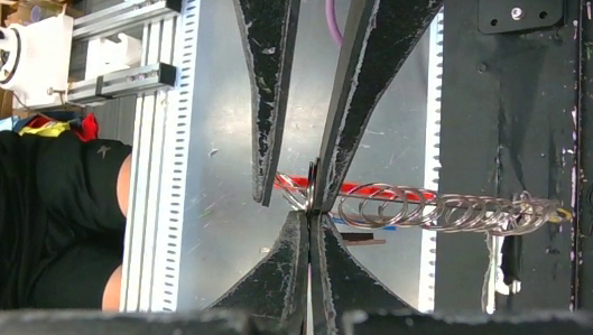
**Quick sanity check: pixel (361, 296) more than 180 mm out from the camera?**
no

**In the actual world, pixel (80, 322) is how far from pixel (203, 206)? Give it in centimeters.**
Around 61 cm, point to point.

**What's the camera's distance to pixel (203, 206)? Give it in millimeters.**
About 630 mm from the camera.

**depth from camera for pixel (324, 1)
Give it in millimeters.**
Somewhere near 543 mm.

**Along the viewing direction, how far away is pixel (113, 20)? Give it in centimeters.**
Depth: 76 cm.

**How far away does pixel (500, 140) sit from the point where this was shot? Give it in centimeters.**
The depth is 41 cm.

